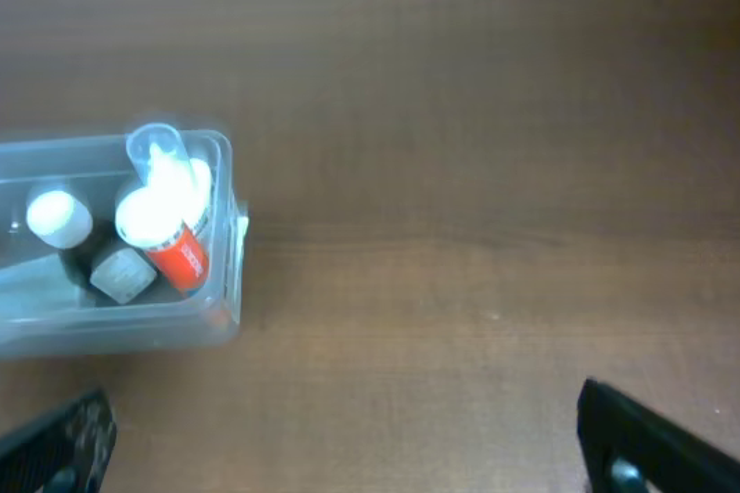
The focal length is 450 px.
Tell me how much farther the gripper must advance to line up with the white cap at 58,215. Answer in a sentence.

Along the tool axis, the white cap at 58,215 sits beyond the tool tip by 174mm.

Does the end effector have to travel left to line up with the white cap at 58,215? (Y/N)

Y

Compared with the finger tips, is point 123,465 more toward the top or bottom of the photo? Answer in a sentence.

Point 123,465 is nearer the bottom of the photo than the finger tips.

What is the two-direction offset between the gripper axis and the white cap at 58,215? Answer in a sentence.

Aligning the claw with the white cap at 58,215 in the gripper frame takes 159mm left and 20mm down.

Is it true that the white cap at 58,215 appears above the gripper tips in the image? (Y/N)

Y.

